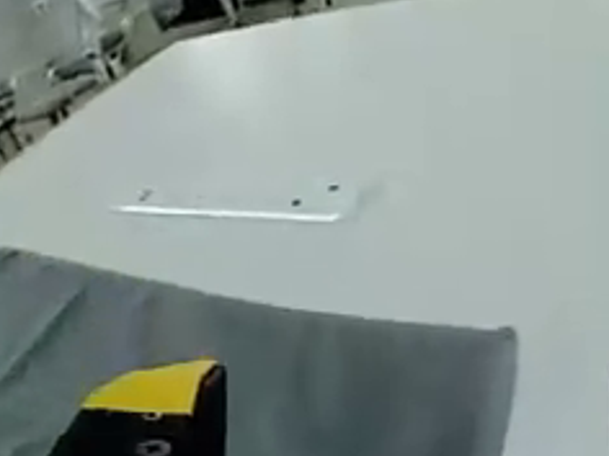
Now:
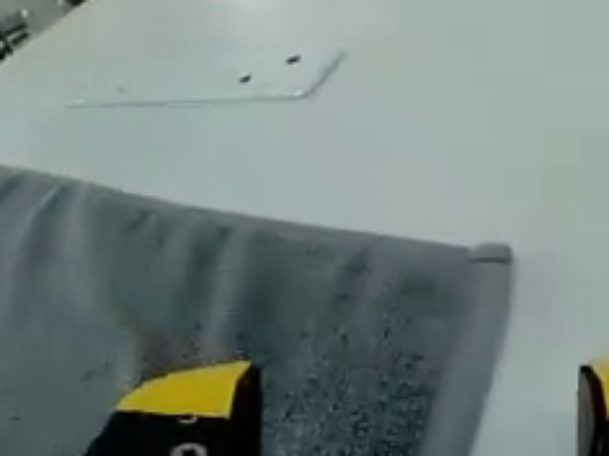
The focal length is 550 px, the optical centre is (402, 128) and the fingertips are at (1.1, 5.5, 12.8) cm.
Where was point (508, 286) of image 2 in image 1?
[513, 362]
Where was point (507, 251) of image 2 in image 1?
[511, 331]
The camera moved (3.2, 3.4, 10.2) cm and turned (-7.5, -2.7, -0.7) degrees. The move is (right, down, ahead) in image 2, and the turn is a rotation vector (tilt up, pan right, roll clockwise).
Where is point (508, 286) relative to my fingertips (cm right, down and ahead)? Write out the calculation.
Same point in image 1: (513, 362)
Lens distortion: too large to triangulate
Estimated depth ≈ 16.9 cm
Right of the camera ≈ 3.4 cm
Down from the camera ≈ 5.1 cm
Offset = (right, down, depth) - fingertips = (3.4, 5.1, 16.9) - (1.1, 5.5, 12.8) = (2.3, -0.4, 4.1) cm
Between the fingers? no
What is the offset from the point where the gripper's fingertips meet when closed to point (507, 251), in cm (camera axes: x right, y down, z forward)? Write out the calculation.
Same point in image 1: (511, 331)
Lens distortion: too large to triangulate
Estimated depth ≈ 18.1 cm
Right of the camera ≈ 3.5 cm
Down from the camera ≈ 4.2 cm
Offset = (right, down, depth) - fingertips = (3.5, 4.2, 18.1) - (1.1, 5.5, 12.8) = (2.4, -1.3, 5.3) cm
Between the fingers? no
